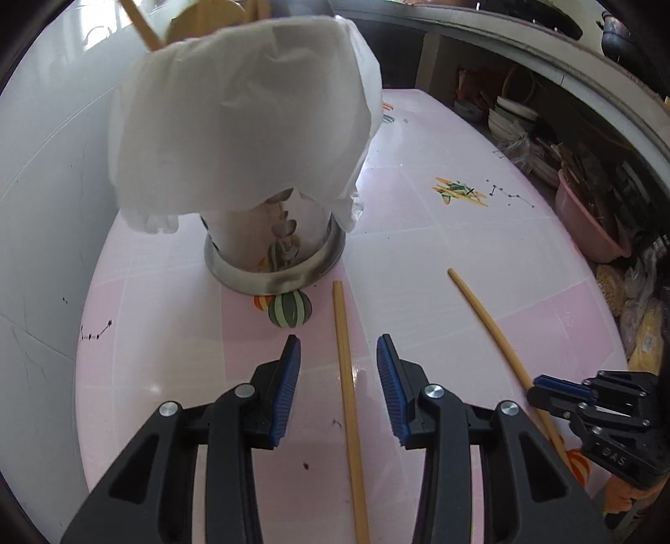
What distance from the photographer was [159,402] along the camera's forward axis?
0.432 feet

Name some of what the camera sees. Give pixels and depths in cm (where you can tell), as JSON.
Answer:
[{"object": "chopstick", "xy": [347, 396], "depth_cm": 14.6}, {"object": "white tiled wall", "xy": [41, 208]}, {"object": "pink basin", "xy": [586, 218]}, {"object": "white plastic bag", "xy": [243, 117], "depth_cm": 6.9}, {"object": "metal utensil holder", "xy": [272, 239], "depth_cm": 15.0}]

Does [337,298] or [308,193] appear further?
[337,298]

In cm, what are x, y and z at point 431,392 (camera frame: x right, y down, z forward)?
(3.2, 3.7, 7.7)

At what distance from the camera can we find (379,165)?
270 millimetres

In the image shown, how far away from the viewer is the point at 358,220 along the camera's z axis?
0.726 feet

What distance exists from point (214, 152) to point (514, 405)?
0.133 meters

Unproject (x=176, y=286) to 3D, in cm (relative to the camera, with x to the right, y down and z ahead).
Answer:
(-12.7, 0.3, 18.0)

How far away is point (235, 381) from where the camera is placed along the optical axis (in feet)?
0.481

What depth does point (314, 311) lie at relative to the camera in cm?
17.6

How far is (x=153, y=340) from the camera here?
0.506 feet

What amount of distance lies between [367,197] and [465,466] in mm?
232

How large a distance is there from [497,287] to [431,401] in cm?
16.6

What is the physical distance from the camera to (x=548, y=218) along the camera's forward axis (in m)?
0.255

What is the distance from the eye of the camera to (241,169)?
8.0cm

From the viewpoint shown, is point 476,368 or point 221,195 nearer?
point 221,195

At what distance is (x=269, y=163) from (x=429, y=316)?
0.481 ft

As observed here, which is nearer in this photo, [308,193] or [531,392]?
[308,193]
